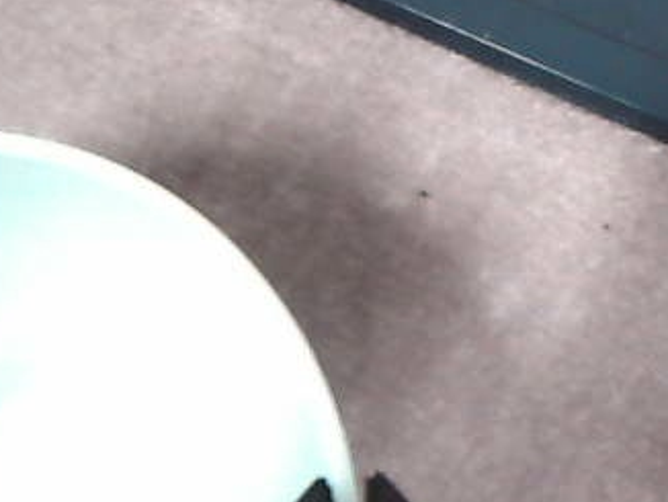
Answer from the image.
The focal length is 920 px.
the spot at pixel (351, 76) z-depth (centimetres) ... 18.4
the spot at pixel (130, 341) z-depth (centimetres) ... 17.3
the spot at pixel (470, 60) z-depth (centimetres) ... 18.1
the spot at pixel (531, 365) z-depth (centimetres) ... 16.8
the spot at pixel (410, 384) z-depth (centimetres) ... 17.1
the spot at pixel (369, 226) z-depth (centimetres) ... 17.8
